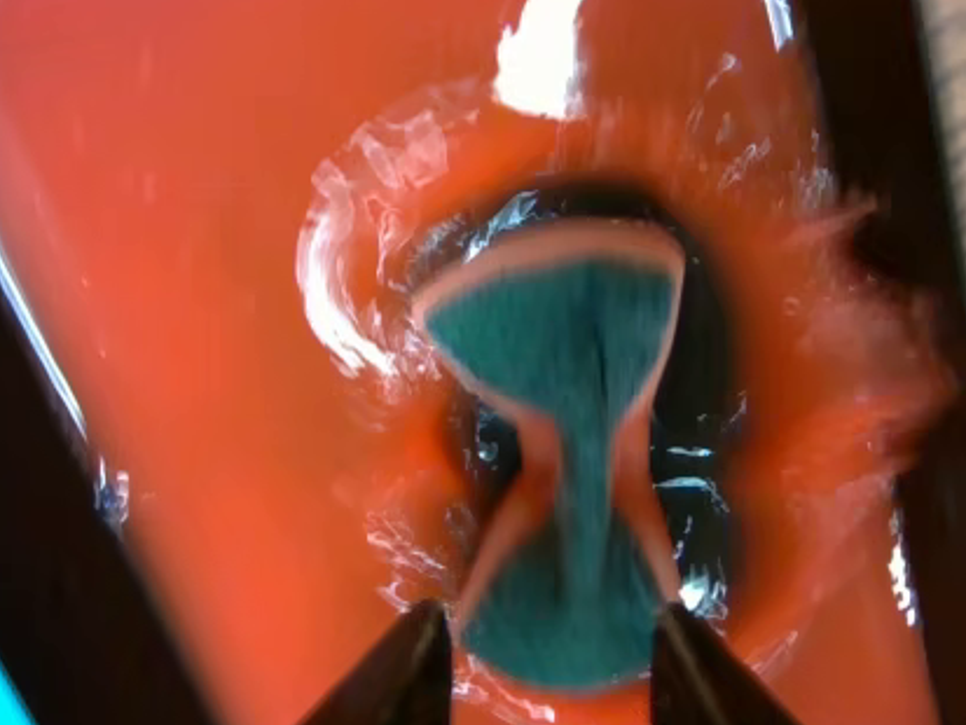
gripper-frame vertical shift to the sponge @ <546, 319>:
up by 1.0 in
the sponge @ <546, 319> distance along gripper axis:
1.7 in
